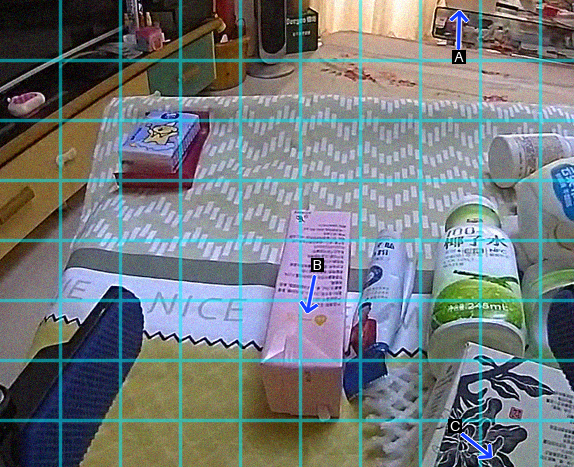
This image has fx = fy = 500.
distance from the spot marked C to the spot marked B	114 mm
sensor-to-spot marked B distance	249 mm
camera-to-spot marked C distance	176 mm
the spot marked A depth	2362 mm
